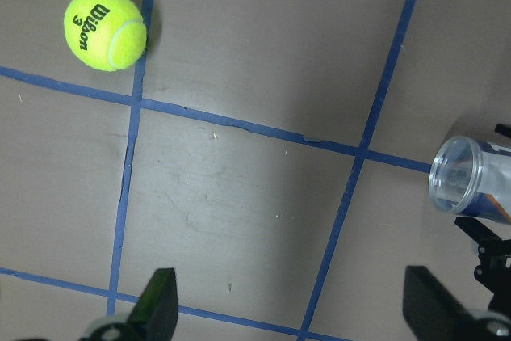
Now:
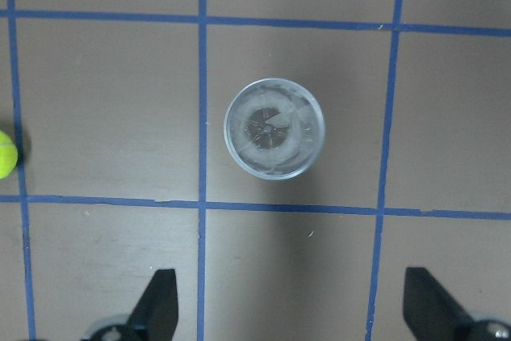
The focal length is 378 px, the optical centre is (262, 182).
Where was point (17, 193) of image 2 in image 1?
[129, 93]
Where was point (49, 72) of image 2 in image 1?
out of view
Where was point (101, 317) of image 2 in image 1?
[202, 263]
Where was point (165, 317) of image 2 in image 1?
on the gripper
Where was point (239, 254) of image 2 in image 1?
[387, 220]
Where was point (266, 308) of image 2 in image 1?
[399, 287]
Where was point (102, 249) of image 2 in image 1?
[222, 184]
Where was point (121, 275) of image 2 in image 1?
[238, 219]
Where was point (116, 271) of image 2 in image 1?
[234, 213]
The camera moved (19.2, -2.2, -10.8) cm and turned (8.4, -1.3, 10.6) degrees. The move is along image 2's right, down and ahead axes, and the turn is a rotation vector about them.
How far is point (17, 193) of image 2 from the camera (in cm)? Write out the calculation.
Same point in image 1: (129, 93)
Lens distortion: small
Without the rotation = (129, 93) rotated by (-8.4, 1.3, -10.6) degrees = (132, 174)
Parallax in x = 132 − 17 = 115 px
Pixels from centre = 132 − 262 = -130 px
Depth = (focal length × move right − pixels from centre × move ahead) ÷ parallax = (378 × 19.2 − (-130) × (-10.8)) ÷ 115 = (7257.6 − 1404) ÷ 115 = 5853.6 ÷ 115 = 50.9 cm
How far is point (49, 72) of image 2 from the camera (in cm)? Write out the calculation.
Same point in image 1: out of view, so can't triangulate
Depth ≈ 47.7 cm
